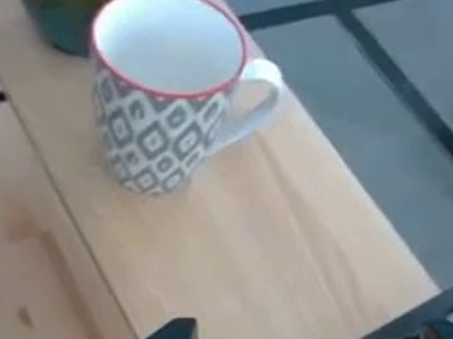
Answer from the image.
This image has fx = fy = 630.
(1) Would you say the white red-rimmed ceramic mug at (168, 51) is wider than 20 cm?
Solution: No.
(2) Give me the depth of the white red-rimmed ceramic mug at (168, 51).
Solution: 338 mm.
